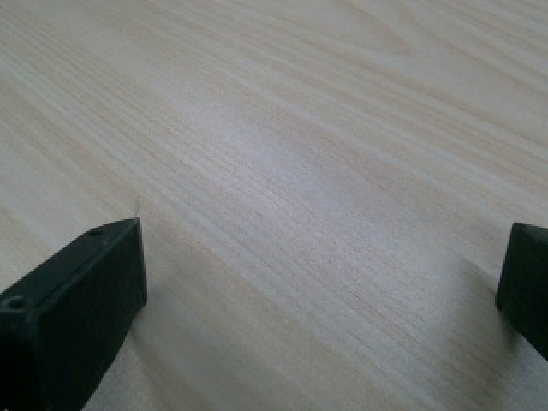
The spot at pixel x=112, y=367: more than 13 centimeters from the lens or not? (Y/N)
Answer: N.
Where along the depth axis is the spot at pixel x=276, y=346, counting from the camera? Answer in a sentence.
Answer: I'd estimate 9.2 centimeters.
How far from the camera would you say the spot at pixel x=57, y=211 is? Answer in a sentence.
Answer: That's 11.1 centimeters.
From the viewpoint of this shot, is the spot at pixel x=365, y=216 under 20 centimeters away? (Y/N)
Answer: Y.
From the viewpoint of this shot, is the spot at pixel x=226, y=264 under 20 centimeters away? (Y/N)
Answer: Y.
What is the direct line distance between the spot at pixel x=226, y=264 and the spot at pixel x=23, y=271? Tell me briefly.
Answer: Roughly 5.5 centimeters.
